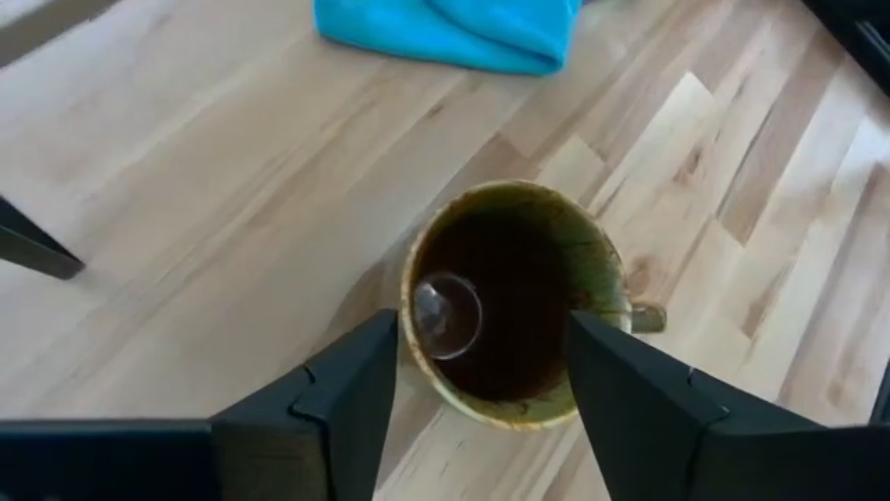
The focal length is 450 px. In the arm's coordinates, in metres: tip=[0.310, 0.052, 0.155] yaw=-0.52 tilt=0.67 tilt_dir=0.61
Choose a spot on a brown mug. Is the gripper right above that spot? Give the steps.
Brown mug: at (518, 299)
Spot straight below the gripper: (427, 344)
Error right in the picture ≈ 0.075 m
Error up in the picture ≈ 0.029 m
Picture right, in the arm's axes = (cos(yaw), sin(yaw)) = (cos(-0.52), sin(-0.52)) = (0.868, -0.497)
Picture up, in the arm's axes = (-sin(yaw), cos(yaw)) = (0.497, 0.868)
Move = error right * picture right + error up * picture up = 0.075 * (0.868, -0.497) + 0.029 * (0.497, 0.868) = (0.080, -0.012) m
Goal = tip + move = (0.310, 0.052) + (0.080, -0.012) = (0.390, 0.040) m
Distance to move = sqrt(0.080^2 + (-0.012)^2) = 0.081 m
Lined up (within 0.02 m)? 0.081 >= 0.02, so no
